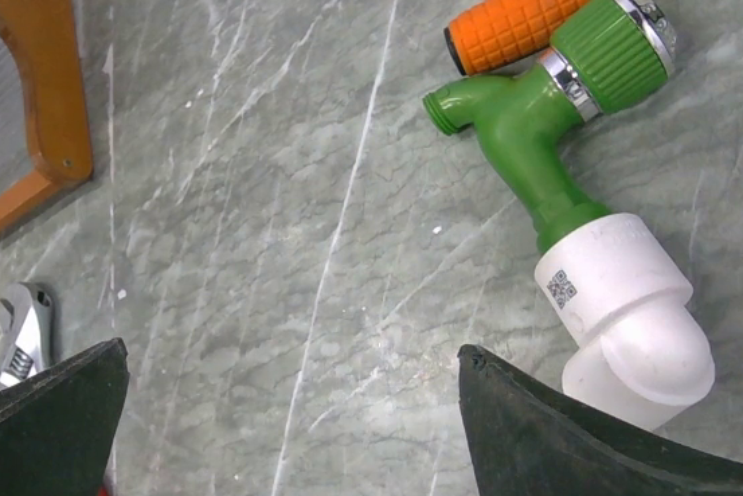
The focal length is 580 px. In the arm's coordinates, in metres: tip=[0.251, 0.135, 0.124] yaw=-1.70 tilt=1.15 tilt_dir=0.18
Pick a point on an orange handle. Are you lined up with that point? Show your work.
Orange handle: at (503, 28)
Spot straight below the gripper: (452, 369)
Error right in the picture ≈ 0.037 m
Error up in the picture ≈ 0.129 m
Picture right, in the arm's axes = (cos(yaw), sin(yaw)) = (cos(-1.70), sin(-1.70)) = (-0.129, -0.992)
Picture up, in the arm's axes = (-sin(yaw), cos(yaw)) = (0.992, -0.129)
Move = error right × picture right + error up × picture up = 0.037 × (-0.129, -0.992) + 0.129 × (0.992, -0.129) = (0.123, -0.053) m
New position = tip + move = (0.251, 0.135) + (0.123, -0.053) = (0.374, 0.082) m
Length of the move = √(0.123² + (-0.053)²) = 0.134 m
Lined up (within 0.02 m)? 0.134 ≥ 0.02, so no
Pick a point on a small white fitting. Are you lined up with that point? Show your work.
Small white fitting: at (637, 373)
Spot straight below the gripper: (452, 369)
Error right in the picture ≈ 0.072 m
Error up in the picture ≈ -0.004 m
Picture right, in the arm's axes = (cos(yaw), sin(yaw)) = (cos(-1.70), sin(-1.70)) = (-0.129, -0.992)
Picture up, in the arm's axes = (-sin(yaw), cos(yaw)) = (0.992, -0.129)
Move = error right × picture right + error up × picture up = 0.072 × (-0.129, -0.992) + (-0.004) × (0.992, -0.129) = (-0.013, -0.071) m
New position = tip + move = (0.251, 0.135) + (-0.013, -0.071) = (0.238, 0.064) m
Length of the move = √((-0.013)² + (-0.071)²) = 0.072 m
Lined up (within 0.02 m)? 0.072 ≥ 0.02, so no
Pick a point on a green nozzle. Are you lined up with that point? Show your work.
Green nozzle: at (606, 63)
Spot straight below the gripper: (452, 369)
Error right in the picture ≈ 0.072 m
Error up in the picture ≈ 0.098 m
Picture right, in the arm's axes = (cos(yaw), sin(yaw)) = (cos(-1.70), sin(-1.70)) = (-0.129, -0.992)
Picture up, in the arm's axes = (-sin(yaw), cos(yaw)) = (0.992, -0.129)
Move = error right × picture right + error up × picture up = 0.072 × (-0.129, -0.992) + 0.098 × (0.992, -0.129) = (0.088, -0.084) m
New position = tip + move = (0.251, 0.135) + (0.088, -0.084) = (0.339, 0.051) m
Length of the move = √(0.088² + (-0.084)²) = 0.122 m
Lined up (within 0.02 m)? 0.122 ≥ 0.02, so no
